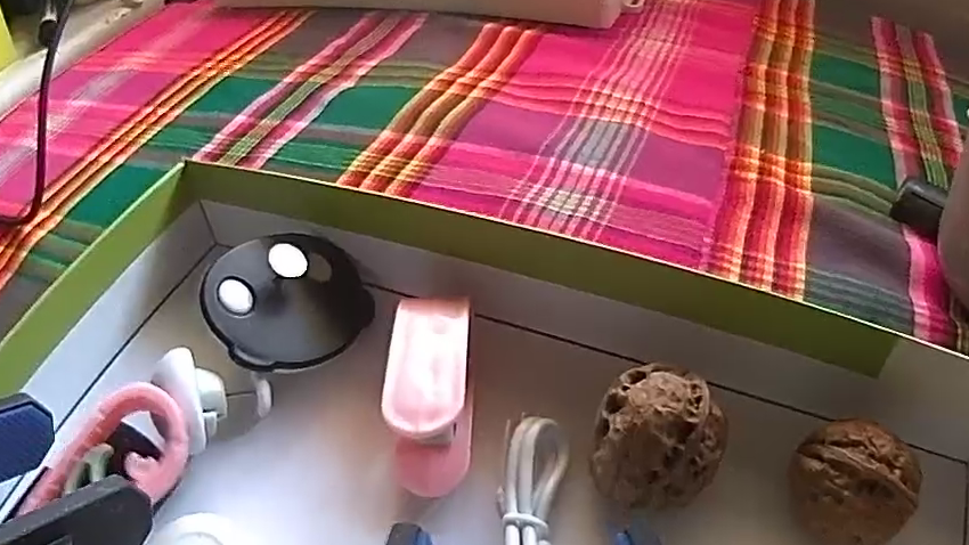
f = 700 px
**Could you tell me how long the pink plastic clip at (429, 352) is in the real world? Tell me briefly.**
The longest side of the pink plastic clip at (429, 352) is approximately 4.5 cm.

